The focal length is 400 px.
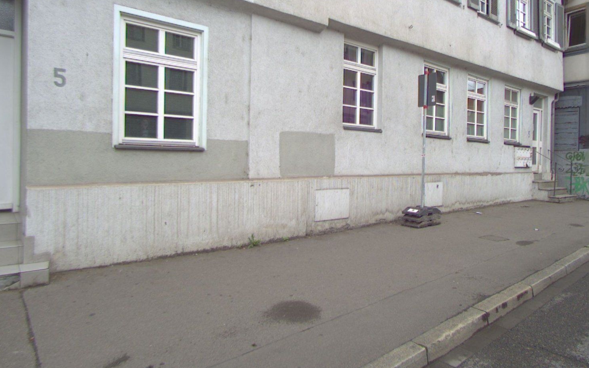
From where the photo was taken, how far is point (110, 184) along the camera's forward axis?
4.82 meters

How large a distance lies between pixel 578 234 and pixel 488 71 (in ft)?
16.7

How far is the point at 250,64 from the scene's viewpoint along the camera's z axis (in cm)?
600

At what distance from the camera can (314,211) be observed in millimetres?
6751

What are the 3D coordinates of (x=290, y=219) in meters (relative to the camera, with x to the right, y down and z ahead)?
(-0.06, 0.54, 6.38)

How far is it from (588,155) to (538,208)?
4827 millimetres

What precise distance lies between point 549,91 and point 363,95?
8658mm

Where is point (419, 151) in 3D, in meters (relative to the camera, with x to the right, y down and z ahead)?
(2.77, -0.71, 8.67)

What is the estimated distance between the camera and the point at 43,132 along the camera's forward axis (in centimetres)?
448

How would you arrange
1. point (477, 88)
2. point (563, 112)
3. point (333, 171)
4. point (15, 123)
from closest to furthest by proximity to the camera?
1. point (15, 123)
2. point (333, 171)
3. point (477, 88)
4. point (563, 112)

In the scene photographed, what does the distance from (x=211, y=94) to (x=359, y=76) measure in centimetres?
320

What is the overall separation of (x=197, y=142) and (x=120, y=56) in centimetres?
143

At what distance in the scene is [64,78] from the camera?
180 inches

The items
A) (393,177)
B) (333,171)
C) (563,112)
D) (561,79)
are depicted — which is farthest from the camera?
(563,112)

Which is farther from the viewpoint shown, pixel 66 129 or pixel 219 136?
pixel 219 136

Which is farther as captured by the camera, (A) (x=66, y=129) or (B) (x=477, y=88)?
(B) (x=477, y=88)

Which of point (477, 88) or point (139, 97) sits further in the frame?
point (477, 88)

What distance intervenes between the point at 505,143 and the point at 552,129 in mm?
3384

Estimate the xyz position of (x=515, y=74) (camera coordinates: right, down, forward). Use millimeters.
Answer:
(6312, -3003, 10907)

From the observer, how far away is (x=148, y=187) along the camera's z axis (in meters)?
5.05

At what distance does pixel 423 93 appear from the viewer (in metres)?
7.81

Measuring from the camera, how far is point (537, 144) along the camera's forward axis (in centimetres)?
1295

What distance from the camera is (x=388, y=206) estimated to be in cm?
796
